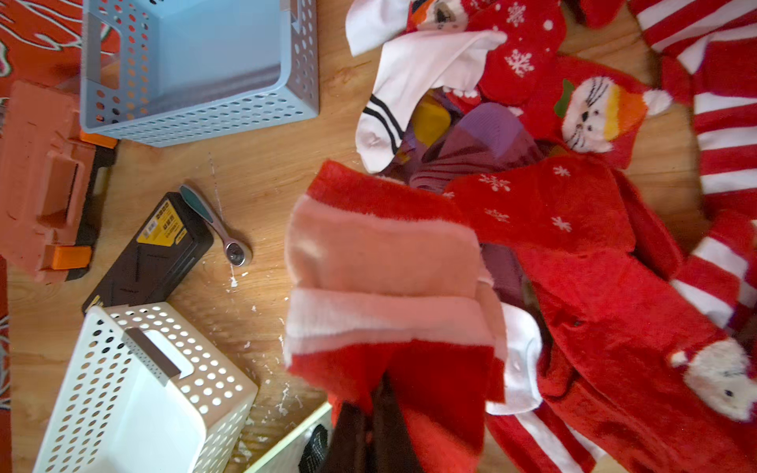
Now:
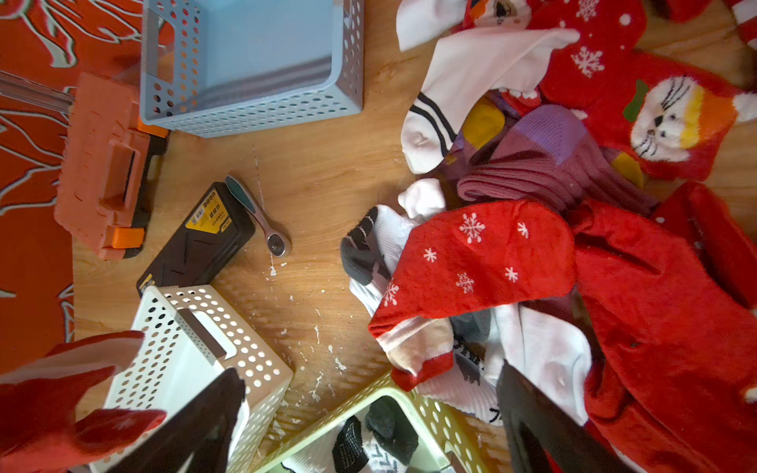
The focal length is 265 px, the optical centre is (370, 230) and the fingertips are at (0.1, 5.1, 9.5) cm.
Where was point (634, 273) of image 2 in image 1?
[569, 258]
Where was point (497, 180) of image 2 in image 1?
[444, 175]
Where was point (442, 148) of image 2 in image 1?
[392, 146]
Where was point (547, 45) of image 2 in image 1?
[480, 46]
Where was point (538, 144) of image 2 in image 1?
[479, 139]
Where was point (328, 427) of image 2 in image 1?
[290, 440]
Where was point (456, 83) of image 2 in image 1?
[401, 83]
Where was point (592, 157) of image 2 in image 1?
[530, 150]
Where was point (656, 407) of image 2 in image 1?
[598, 380]
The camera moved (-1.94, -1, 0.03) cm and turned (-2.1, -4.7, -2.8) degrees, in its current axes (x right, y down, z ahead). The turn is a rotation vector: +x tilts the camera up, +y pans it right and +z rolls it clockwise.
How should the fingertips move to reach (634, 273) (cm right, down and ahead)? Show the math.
Same point in image 1: (569, 258)
Lens distortion: small
Corrected for the turn = (569, 258) rotated by (2.1, 4.7, 2.8) degrees = (603, 261)
Parallax in x = 603 - 634 = -31 px
Pixels from centre = 603 - 370 = 233 px
Depth = (focal length × move right - pixels from centre × move ahead) / parallax = (265 × (-1.94) - 233 × 0.03) / (-31) = (-514.1 - 6.99) / (-31) = -521.09 / (-31) = 16.8 cm
Right of the camera = (x - centre x) × depth / focal length = (634 - 370) × 16.8 / 265 = 16.7 cm
Down from the camera = (y - centre y) × depth / focal length = (273 - 230) × 16.8 / 265 = 2.7 cm
Offset = (right, down, depth) - fingertips = (16.7, 2.7, 16.8) - (0.1, 5.1, 9.5) = (16.6, -2.4, 7.3) cm
Between the fingers? no
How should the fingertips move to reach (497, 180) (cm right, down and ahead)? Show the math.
Same point in image 1: (444, 175)
Lens distortion: small
Corrected for the turn = (444, 175) rotated by (2.1, 4.7, 2.8) degrees = (472, 167)
Parallax in x = 472 - 497 = -25 px
Pixels from centre = 472 - 370 = 102 px
Depth = (focal length × move right - pixels from centre × move ahead) / parallax = (265 × (-1.94) - 102 × 0.03) / (-25) = (-514.1 - 3.06) / (-25) = -517.16 / (-25) = 20.7 cm
Right of the camera ≈ 10.0 cm
Down from the camera ≈ -3.7 cm
Offset = (right, down, depth) - fingertips = (10.0, -3.7, 20.7) - (0.1, 5.1, 9.5) = (9.9, -8.8, 11.2) cm
Between the fingers? no
